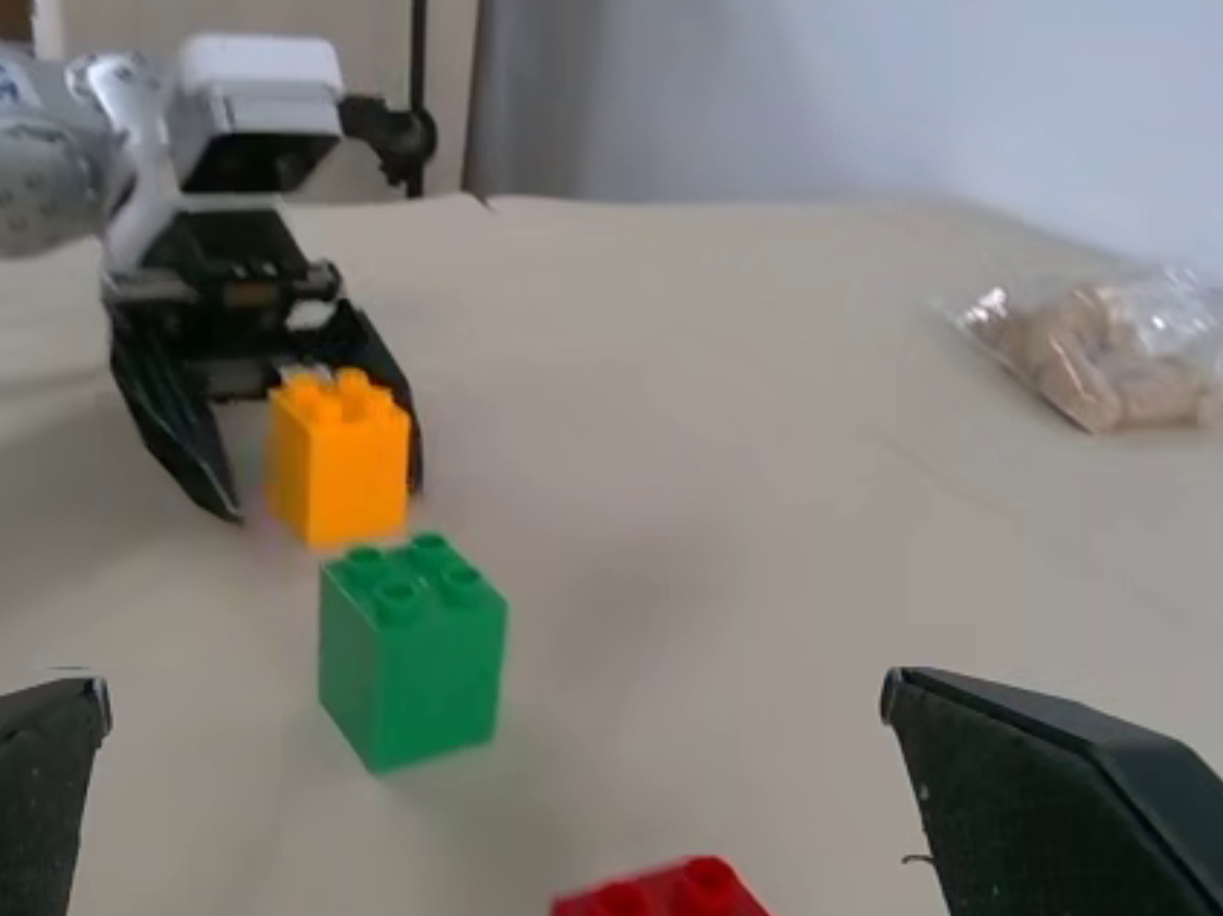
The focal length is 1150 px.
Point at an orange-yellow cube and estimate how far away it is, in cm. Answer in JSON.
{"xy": [340, 433], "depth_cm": 32.2}
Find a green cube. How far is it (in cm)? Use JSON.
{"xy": [412, 621], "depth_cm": 24.0}
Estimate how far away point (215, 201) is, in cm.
35.0
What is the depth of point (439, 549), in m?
0.257
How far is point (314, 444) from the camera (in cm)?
32.1
